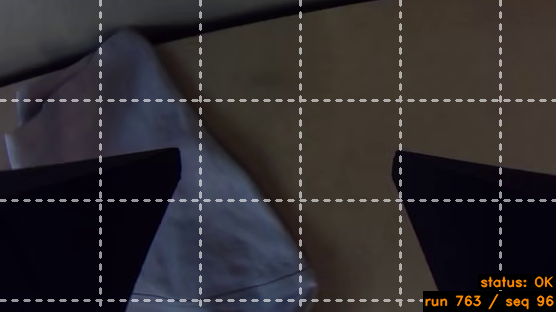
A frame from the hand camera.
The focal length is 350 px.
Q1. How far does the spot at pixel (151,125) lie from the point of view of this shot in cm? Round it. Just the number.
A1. 21

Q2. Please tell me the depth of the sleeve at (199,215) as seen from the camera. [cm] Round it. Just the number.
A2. 20

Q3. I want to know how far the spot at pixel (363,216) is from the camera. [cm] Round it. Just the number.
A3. 19

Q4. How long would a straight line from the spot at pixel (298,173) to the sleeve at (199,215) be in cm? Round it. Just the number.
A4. 6

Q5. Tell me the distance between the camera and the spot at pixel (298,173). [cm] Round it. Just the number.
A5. 20

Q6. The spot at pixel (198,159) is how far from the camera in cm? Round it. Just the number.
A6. 20

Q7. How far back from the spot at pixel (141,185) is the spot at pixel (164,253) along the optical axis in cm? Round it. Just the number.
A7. 11

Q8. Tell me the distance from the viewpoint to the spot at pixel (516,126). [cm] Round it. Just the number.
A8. 19

